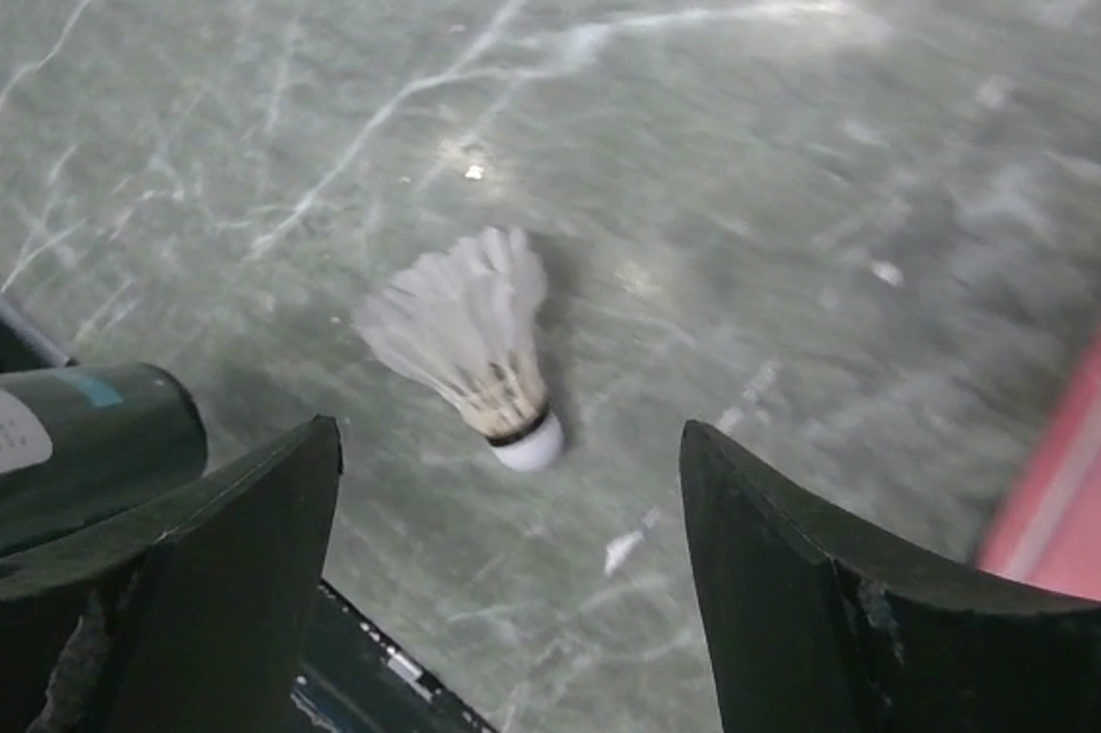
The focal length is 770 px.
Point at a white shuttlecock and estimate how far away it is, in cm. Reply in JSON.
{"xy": [452, 323], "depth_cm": 26.2}
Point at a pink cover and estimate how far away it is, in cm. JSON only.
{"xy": [1066, 533], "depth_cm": 20.3}
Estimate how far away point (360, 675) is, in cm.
36.2
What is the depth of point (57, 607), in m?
0.063
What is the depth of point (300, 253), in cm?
31.8
